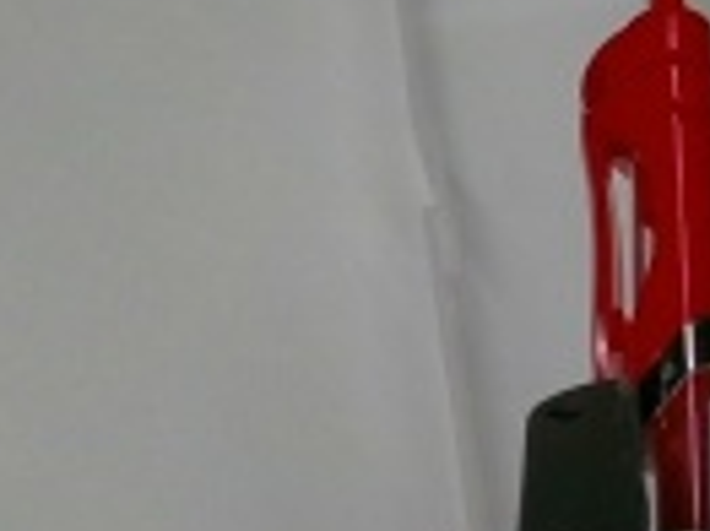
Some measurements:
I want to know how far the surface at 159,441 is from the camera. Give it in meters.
0.228 meters
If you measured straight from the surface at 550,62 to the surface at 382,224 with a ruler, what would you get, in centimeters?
5.9 centimeters
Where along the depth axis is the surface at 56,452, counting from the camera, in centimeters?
23.1 centimeters
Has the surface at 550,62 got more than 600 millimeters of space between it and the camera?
no
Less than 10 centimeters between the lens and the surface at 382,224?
no
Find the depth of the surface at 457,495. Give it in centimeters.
20.9 centimeters
